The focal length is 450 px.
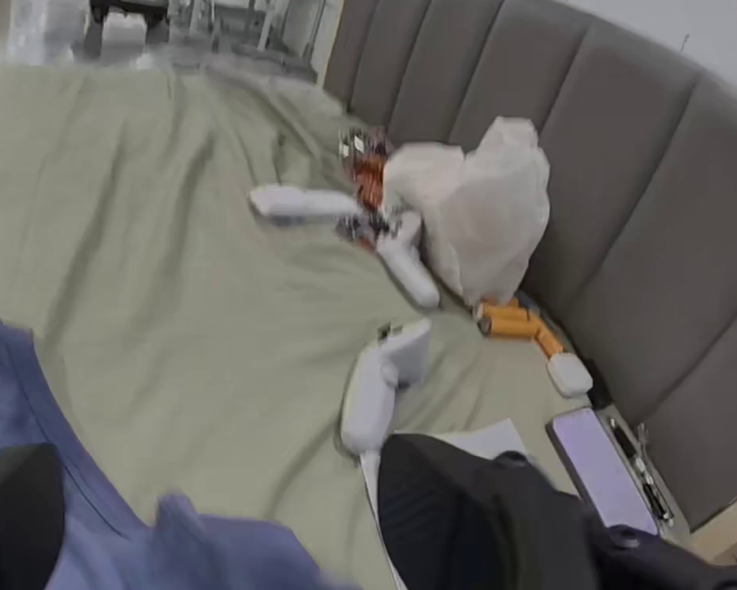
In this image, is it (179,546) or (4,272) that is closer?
(179,546)

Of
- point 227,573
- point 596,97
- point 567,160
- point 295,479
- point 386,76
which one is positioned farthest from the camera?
point 386,76

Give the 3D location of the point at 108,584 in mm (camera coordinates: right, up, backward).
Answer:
(-123, -162, -181)

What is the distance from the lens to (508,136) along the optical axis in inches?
18.14

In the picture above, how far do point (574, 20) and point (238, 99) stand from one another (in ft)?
1.946

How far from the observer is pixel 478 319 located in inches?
20.07

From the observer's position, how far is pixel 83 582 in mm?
175

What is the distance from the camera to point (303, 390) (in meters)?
0.344

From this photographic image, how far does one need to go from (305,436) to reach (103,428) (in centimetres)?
14.0

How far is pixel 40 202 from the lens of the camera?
1.196 ft

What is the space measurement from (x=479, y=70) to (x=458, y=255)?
321mm

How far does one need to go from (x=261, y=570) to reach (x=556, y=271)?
474mm

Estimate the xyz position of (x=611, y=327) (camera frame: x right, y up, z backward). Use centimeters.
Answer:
(28.4, -4.3, -48.5)

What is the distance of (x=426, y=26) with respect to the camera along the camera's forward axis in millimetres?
685

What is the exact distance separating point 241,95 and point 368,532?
77.6 cm

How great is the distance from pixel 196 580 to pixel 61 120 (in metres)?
0.616

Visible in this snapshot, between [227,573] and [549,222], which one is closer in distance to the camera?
[227,573]

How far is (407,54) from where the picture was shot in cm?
73.5

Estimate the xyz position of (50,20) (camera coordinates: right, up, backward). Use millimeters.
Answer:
(-2594, 2379, -2644)

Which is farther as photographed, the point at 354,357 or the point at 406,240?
the point at 406,240

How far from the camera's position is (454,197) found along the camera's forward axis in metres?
0.467

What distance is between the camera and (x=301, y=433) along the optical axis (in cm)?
31.5

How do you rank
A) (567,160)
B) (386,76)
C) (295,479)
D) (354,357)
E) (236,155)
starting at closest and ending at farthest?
(295,479)
(354,357)
(567,160)
(236,155)
(386,76)
